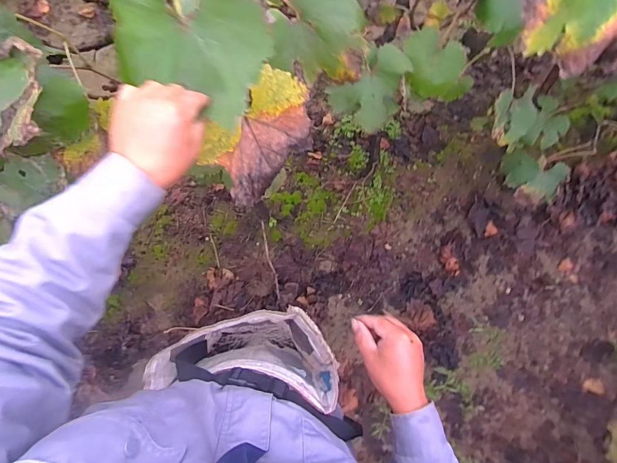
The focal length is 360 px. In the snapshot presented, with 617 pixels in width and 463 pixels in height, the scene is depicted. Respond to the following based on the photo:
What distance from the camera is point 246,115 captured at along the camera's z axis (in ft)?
1.766

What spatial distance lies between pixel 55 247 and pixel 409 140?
158.4cm

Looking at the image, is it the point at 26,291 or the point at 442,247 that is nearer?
the point at 26,291

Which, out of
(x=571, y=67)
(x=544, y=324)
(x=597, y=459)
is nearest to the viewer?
(x=571, y=67)

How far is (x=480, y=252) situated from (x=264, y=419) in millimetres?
1327

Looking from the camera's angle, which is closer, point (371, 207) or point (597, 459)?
point (597, 459)

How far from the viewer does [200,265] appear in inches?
58.36

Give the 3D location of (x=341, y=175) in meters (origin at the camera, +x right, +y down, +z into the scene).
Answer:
(0.152, -0.253, 1.625)

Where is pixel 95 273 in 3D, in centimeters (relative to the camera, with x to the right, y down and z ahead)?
(-21.9, 4.4, 37.0)

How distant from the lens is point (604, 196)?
4.709 ft

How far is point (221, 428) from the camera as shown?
379 mm

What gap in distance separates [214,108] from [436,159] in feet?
4.547

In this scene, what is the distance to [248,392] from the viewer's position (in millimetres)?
424

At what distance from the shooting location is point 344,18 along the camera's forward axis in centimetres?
61.4

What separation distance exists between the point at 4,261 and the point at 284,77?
0.406m

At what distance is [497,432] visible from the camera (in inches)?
45.77

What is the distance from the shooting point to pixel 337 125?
1778 millimetres

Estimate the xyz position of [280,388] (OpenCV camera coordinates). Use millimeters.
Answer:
(-36, 208, 475)

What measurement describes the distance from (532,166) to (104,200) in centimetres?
132.2

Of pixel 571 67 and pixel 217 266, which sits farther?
pixel 217 266

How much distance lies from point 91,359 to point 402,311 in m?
1.184

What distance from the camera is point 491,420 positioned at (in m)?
1.185

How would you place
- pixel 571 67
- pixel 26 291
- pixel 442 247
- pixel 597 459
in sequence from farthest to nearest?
pixel 442 247, pixel 597 459, pixel 571 67, pixel 26 291
